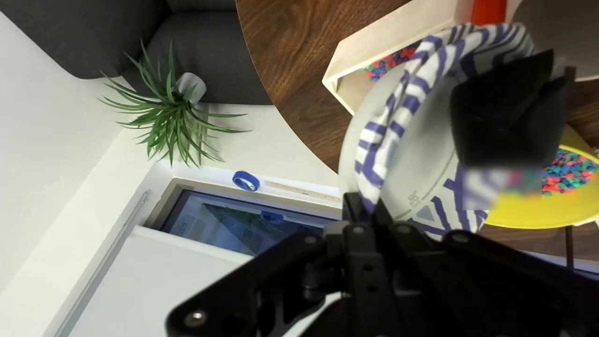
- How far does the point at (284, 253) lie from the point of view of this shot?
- 11.0 centimetres
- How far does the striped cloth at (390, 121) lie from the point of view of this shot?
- 14.3 centimetres
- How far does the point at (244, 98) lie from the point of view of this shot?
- 109.9 centimetres
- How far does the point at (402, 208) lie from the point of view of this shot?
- 20.1 centimetres
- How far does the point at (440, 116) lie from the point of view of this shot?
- 19.2 centimetres
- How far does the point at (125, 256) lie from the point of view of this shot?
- 117.6 centimetres
